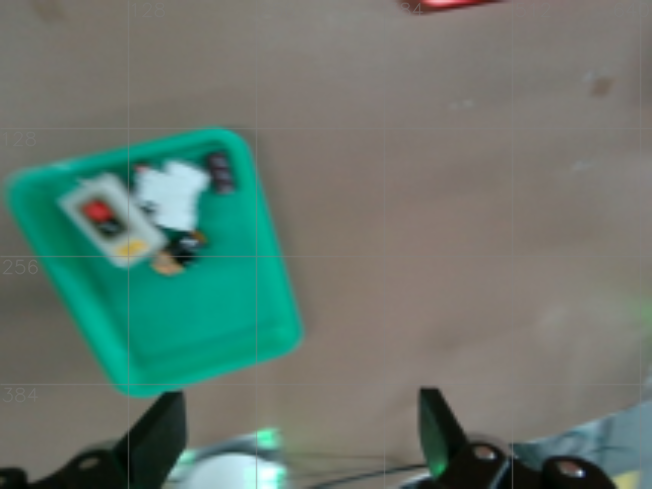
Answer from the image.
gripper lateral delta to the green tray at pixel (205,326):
left 0.168 m
